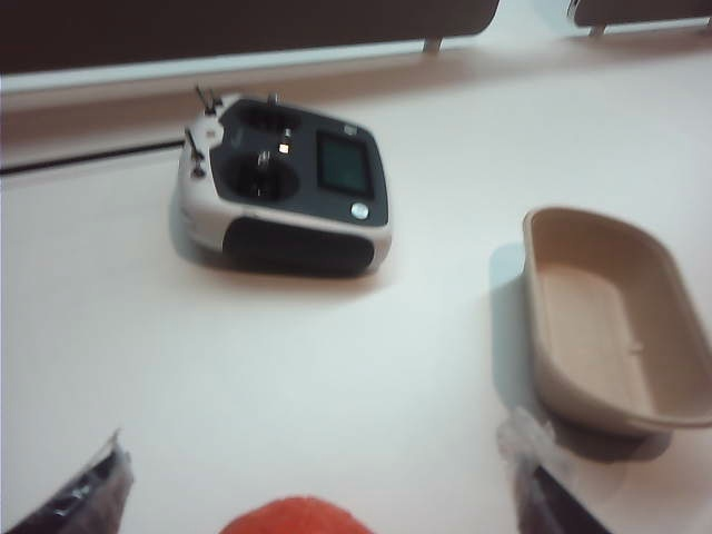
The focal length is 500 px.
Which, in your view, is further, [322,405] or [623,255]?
[623,255]

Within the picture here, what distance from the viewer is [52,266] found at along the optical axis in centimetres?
32.9

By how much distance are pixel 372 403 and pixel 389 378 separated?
21mm

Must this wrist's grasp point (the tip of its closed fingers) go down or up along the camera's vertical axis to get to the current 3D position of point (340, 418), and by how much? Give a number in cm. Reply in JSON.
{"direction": "down", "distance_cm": 4.6}

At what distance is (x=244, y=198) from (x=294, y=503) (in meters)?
0.199

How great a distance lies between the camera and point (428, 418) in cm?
29.2

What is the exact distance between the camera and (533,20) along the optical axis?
93.0cm

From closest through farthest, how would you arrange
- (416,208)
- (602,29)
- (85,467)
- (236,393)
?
(85,467) → (236,393) → (416,208) → (602,29)

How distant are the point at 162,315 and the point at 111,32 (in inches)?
12.48

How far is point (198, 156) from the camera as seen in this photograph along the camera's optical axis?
344mm

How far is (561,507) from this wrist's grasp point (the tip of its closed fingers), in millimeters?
43

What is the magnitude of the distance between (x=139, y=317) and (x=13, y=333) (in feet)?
0.217

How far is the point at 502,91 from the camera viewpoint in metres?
0.666

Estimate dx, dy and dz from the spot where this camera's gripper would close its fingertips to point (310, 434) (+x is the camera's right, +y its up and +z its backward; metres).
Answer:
(-0.020, -0.052, -0.178)

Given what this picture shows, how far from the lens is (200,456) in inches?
10.01

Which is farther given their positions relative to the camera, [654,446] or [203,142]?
[203,142]

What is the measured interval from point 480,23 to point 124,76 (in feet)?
1.605

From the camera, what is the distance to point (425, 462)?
0.892 feet

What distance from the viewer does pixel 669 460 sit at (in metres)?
0.298

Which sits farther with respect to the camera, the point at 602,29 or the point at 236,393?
the point at 602,29

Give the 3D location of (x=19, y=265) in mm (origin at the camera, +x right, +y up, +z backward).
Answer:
(-222, 2, -326)

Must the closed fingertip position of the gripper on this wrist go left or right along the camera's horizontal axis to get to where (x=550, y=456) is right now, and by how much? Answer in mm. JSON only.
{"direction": "right", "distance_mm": 113}

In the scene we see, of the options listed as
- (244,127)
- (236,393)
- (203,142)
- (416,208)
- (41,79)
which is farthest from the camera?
(41,79)

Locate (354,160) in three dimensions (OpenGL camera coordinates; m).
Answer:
(-0.009, 0.086, -0.402)

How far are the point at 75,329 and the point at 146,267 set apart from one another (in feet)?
0.203

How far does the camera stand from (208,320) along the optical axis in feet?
1.041

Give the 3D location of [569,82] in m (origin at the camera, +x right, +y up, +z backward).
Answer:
(0.293, 0.267, -0.730)
